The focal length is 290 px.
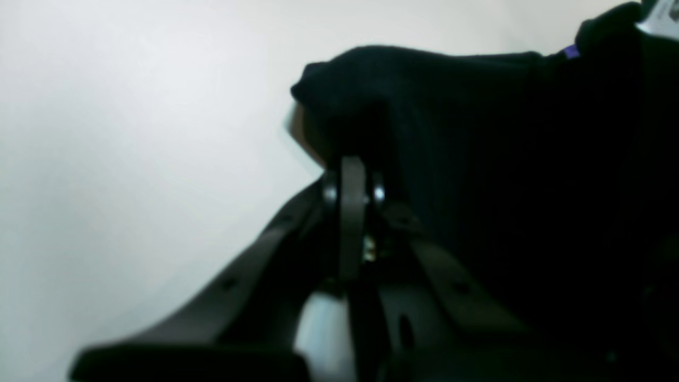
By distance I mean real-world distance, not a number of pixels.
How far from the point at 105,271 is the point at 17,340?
2.4cm

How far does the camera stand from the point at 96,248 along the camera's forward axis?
0.079 m

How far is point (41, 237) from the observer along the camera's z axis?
0.242 feet

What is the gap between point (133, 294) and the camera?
8.2 centimetres

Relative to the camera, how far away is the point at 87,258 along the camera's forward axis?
7.8 cm

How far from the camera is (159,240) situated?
0.278 feet

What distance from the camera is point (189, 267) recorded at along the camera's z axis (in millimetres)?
88

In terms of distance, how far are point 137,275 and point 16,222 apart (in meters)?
0.031

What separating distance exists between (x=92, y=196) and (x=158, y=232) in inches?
0.76

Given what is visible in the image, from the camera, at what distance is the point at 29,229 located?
0.073 metres

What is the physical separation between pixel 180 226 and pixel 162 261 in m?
0.011

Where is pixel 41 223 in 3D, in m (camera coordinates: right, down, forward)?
(-0.079, 0.008, 0.074)

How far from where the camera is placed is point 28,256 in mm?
73

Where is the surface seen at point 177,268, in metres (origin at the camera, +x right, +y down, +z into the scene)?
(-0.050, 0.022, 0.086)
